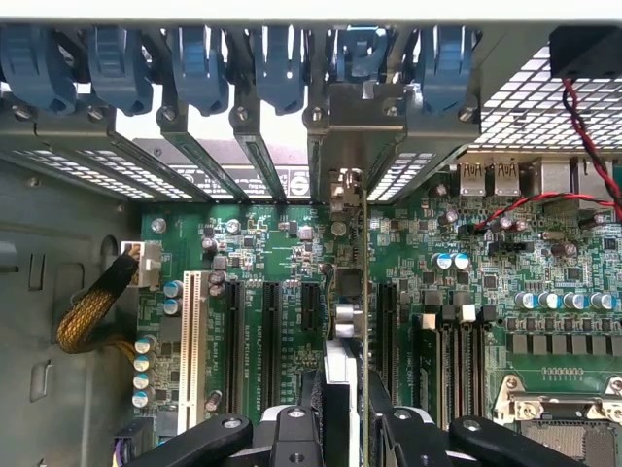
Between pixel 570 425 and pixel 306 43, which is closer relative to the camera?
pixel 306 43

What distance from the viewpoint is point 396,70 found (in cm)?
10.2

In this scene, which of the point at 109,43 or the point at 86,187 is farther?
the point at 86,187

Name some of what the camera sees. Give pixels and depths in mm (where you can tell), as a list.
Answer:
- gpu (353, 321)
- motherboard (283, 244): 213 mm
- blue slot clips (200, 69): 90 mm

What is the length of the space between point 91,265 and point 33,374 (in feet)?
0.176

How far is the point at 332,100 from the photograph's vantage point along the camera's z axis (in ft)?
0.340

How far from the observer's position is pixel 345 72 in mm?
100

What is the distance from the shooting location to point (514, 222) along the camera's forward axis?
7.94 inches

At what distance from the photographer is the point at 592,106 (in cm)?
13.0

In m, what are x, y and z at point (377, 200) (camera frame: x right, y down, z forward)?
(0.036, -0.020, 0.203)

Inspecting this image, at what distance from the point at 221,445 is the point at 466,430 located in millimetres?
62

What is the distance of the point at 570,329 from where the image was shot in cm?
20.5

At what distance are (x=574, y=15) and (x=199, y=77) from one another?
0.249 feet

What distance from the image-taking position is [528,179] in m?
0.196

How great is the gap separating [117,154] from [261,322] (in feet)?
0.387

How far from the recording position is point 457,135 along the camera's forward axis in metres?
0.105

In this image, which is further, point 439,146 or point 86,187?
point 86,187

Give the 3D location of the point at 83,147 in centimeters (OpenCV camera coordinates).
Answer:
(-6.9, -2.7, 11.4)
